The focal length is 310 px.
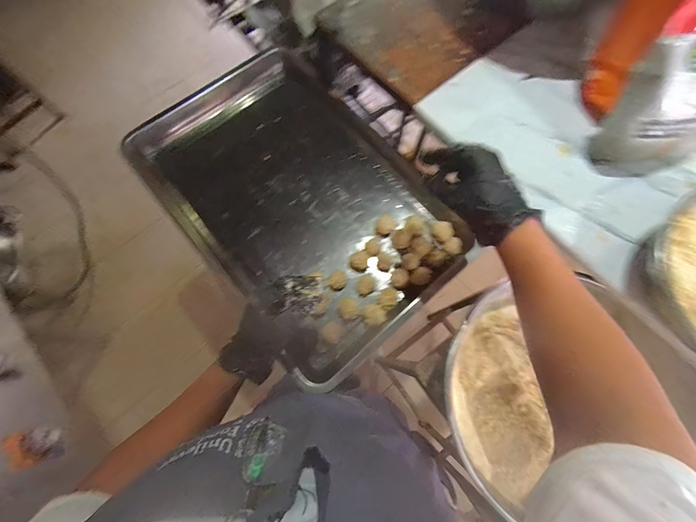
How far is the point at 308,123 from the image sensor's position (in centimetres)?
63.0

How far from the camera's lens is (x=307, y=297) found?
0.37 m

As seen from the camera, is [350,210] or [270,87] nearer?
[350,210]

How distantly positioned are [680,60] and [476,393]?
44.7 centimetres

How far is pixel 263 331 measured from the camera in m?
0.35

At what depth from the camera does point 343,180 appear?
59.3cm

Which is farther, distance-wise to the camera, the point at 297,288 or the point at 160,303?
the point at 160,303

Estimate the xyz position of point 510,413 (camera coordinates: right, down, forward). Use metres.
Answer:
(0.220, 0.206, 0.415)

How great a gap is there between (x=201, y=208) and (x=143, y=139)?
0.544ft

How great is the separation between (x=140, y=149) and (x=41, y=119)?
1.66 meters

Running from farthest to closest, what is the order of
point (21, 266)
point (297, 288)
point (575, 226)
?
point (21, 266), point (575, 226), point (297, 288)

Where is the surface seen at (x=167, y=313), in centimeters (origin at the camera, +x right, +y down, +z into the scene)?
(-78.5, 22.8, 133.1)

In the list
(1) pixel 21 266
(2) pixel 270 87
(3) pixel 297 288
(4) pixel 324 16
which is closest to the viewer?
(3) pixel 297 288

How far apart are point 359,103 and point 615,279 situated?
0.87m

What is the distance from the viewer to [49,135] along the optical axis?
167.9 cm

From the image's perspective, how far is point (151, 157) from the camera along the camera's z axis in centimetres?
60.4

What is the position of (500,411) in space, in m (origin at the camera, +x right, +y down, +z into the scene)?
(0.209, 0.206, 0.419)

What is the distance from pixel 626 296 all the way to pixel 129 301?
1.67 m

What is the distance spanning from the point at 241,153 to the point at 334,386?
480mm

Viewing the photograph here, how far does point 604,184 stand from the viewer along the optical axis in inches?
16.86

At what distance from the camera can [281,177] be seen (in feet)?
1.98

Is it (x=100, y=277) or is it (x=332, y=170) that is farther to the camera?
(x=100, y=277)

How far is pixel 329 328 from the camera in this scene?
1.668 feet
